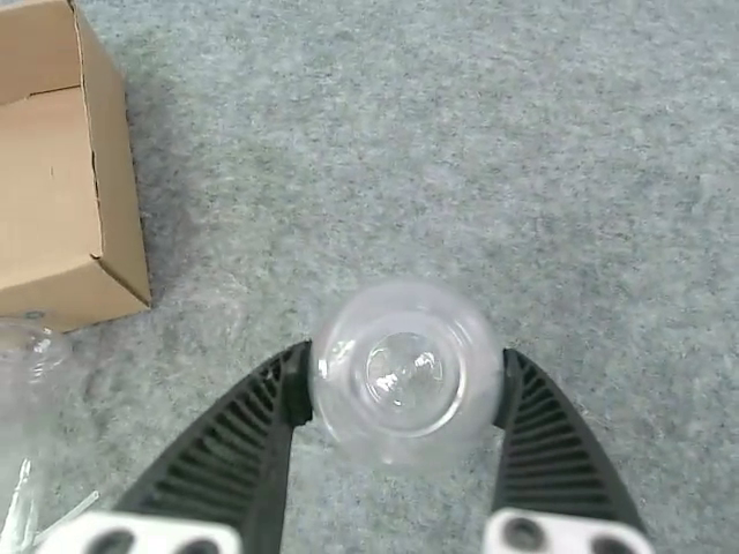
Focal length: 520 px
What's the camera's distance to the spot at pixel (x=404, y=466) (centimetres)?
12 cm
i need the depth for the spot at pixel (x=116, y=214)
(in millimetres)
234 mm
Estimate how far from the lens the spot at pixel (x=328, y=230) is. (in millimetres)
261 mm
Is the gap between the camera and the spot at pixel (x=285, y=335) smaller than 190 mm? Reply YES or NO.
NO
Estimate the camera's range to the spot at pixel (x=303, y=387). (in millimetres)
123 mm
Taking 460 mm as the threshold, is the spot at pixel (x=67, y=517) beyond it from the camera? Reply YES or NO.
NO
